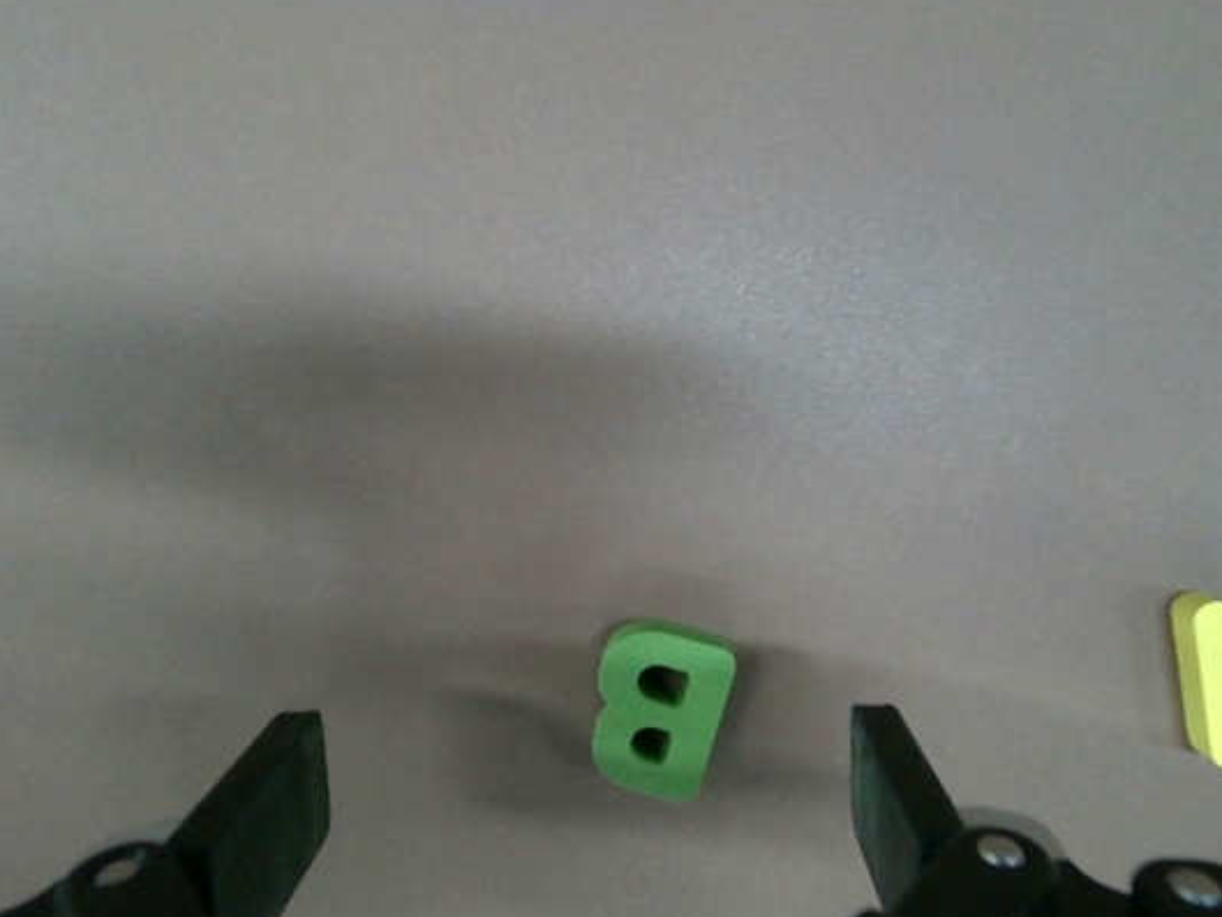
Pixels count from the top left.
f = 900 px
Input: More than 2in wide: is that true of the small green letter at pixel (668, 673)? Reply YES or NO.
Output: NO.
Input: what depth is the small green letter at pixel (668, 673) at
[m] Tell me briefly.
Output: The z-distance from the camera to the small green letter at pixel (668, 673) is 0.17m.
